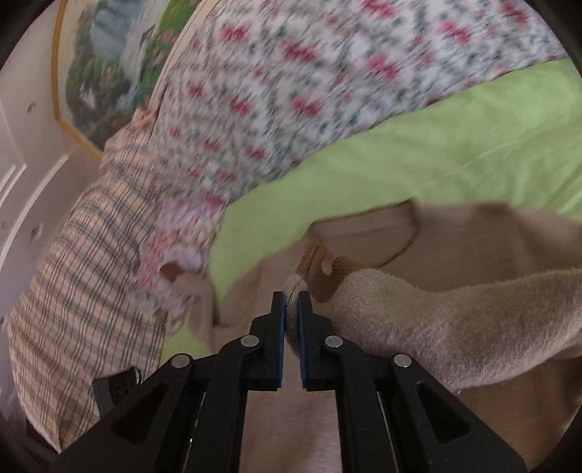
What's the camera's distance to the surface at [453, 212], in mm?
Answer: Looks like 189 mm.
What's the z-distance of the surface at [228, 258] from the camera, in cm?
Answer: That's 50 cm.
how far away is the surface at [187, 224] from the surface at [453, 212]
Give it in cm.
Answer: Around 62 cm, point to point.
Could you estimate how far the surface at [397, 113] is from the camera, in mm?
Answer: Roughly 270 mm.
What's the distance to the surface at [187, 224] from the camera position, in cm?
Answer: That's 60 cm.
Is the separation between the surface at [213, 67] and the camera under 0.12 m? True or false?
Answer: False
